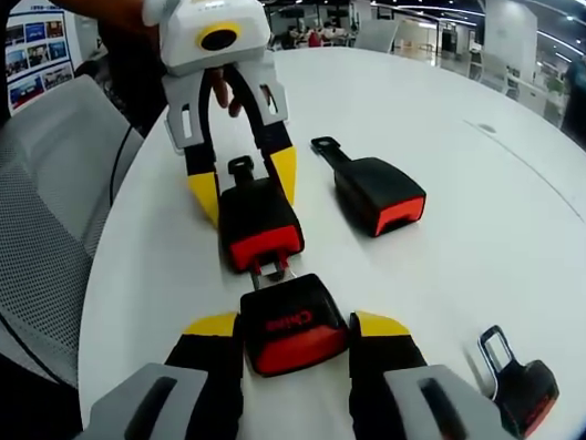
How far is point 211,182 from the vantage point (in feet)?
0.559

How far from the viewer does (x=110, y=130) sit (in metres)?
0.314

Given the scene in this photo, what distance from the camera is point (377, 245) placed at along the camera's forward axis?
164 mm

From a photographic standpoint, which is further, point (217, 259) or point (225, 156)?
point (225, 156)

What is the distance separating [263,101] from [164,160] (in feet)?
0.696

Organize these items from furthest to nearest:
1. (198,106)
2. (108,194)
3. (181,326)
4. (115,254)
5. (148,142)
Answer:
(148,142) → (108,194) → (115,254) → (198,106) → (181,326)

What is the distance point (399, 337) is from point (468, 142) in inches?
13.53

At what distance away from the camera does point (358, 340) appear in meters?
0.084

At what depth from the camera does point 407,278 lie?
0.141 metres

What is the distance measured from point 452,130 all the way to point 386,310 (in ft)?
1.117

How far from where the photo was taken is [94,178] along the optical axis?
0.292 metres

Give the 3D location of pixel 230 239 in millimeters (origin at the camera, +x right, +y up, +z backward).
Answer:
(-38, -12, -139)

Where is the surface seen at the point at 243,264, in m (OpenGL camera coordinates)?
(-0.032, -0.029, -0.147)

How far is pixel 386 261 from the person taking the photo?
6.05 inches

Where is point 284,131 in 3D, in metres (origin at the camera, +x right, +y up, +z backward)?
(-0.007, 0.071, -0.178)

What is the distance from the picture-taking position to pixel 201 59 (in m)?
0.116

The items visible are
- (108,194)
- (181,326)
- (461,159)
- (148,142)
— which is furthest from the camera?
(148,142)

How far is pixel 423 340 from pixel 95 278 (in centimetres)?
26.6

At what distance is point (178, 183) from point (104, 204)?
8.07 inches

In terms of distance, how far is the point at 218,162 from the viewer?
272 millimetres

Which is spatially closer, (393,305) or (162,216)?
(393,305)

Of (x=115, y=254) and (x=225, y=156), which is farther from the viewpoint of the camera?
(x=225, y=156)

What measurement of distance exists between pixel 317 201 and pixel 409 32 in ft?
21.633
